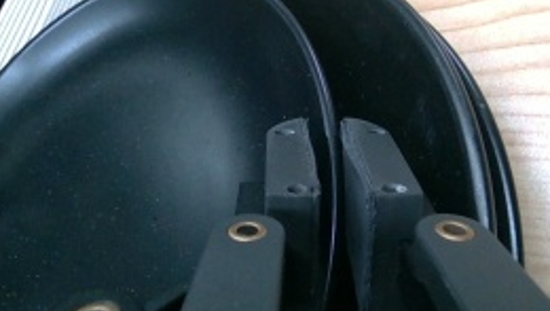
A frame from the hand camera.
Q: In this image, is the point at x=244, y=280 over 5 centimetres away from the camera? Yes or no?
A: Yes
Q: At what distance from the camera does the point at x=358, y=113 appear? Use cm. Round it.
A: 11 centimetres, roughly.
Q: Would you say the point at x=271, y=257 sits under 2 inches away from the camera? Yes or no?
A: No
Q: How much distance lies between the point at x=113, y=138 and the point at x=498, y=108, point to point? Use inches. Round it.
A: Estimated: 6 inches.
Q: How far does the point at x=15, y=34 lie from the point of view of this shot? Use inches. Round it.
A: 18 inches from the camera.
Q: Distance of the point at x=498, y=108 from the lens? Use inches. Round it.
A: 5 inches.
